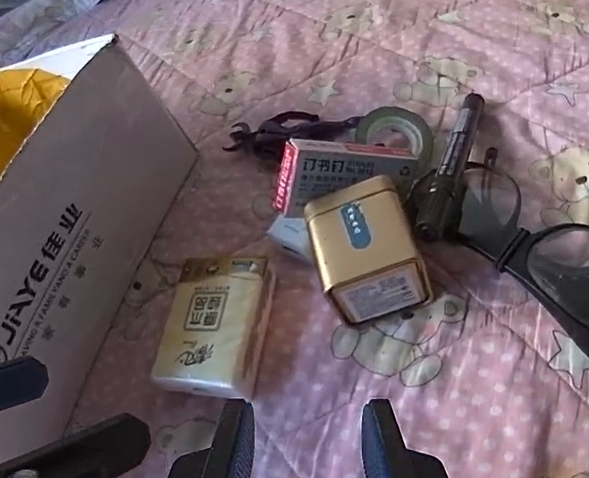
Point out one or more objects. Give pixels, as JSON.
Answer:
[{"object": "glasses", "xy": [571, 268]}]

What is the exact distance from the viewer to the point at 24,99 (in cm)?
37.3

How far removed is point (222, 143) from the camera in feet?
1.204

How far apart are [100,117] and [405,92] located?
0.203 metres

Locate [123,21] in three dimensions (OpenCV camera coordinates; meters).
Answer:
(-0.228, -0.296, 0.591)

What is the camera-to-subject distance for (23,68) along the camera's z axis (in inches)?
13.05

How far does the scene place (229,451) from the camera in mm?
94

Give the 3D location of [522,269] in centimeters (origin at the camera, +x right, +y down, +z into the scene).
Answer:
(10.3, 1.2, 20.6)

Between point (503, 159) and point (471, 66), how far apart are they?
3.74 inches

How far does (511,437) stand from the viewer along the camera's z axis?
18.8 centimetres

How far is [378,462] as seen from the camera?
3.68 inches

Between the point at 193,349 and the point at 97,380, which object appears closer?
the point at 193,349

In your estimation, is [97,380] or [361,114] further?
[361,114]

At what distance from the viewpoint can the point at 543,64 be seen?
0.994 ft

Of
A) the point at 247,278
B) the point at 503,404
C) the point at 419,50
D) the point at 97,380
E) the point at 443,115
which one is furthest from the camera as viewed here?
the point at 419,50

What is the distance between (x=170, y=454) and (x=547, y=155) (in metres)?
0.272

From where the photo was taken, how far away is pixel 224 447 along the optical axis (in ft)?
0.312

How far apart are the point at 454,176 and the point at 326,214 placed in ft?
0.223
